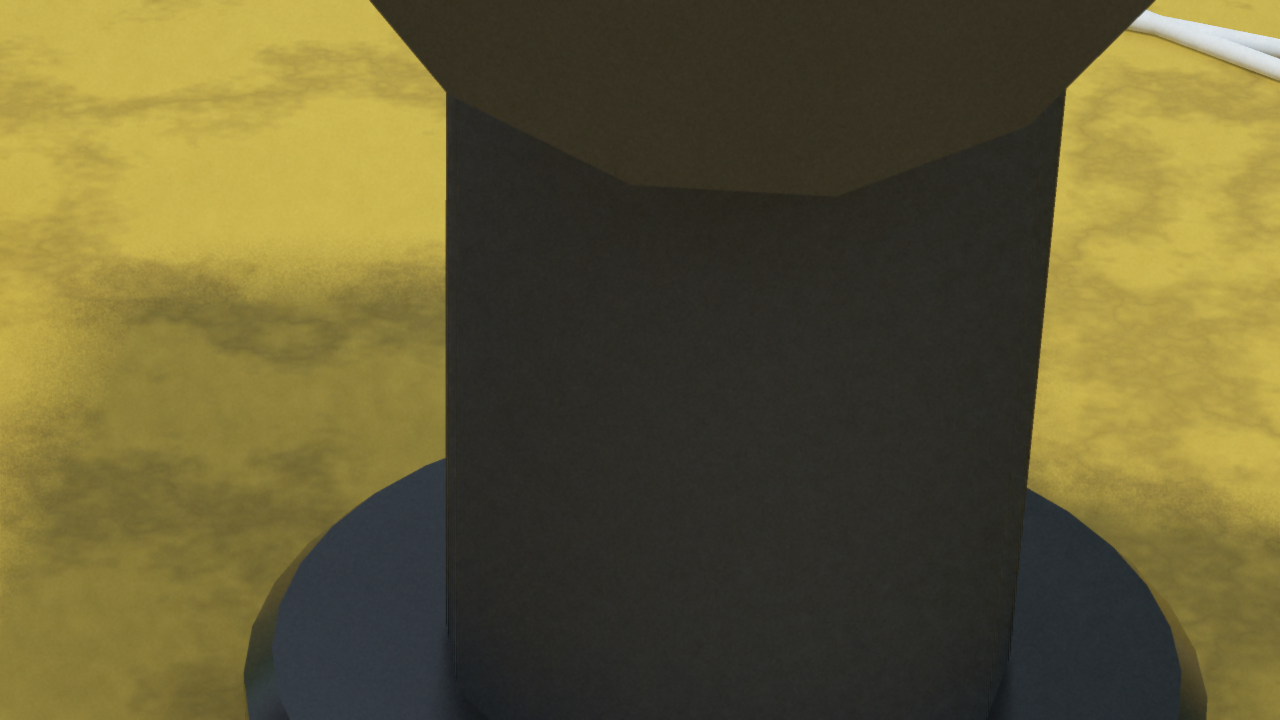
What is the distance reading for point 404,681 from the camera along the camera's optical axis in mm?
456

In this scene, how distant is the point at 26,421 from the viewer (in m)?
0.58

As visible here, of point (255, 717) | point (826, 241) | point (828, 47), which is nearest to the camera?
point (828, 47)

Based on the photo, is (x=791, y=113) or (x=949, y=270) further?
(x=949, y=270)

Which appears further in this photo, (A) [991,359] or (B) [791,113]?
(A) [991,359]

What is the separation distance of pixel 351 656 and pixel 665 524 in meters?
0.07

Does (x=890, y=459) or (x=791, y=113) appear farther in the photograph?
(x=890, y=459)

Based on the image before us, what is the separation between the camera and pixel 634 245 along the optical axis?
1.306 ft

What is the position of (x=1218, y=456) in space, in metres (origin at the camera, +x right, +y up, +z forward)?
(0.101, -0.017, 0.585)

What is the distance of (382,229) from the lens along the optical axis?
652mm

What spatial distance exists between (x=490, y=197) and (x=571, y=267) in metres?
0.02

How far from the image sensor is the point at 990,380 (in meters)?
0.42

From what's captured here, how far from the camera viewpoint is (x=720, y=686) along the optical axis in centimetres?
42.6

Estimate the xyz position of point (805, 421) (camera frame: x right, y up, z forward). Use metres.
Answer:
(0.020, -0.007, 0.406)

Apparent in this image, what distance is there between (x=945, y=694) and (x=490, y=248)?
8.6cm

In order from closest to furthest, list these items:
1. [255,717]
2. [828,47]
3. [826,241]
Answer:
[828,47]
[826,241]
[255,717]

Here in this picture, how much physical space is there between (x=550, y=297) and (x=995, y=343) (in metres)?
0.06

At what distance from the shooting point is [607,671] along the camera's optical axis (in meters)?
0.43

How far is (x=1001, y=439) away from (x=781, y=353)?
0.04 meters

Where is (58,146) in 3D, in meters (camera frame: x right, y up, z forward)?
(-0.118, 0.043, 0.681)

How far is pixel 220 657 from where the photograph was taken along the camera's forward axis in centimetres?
52.2

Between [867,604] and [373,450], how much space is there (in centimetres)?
17.3

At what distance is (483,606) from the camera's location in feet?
1.45
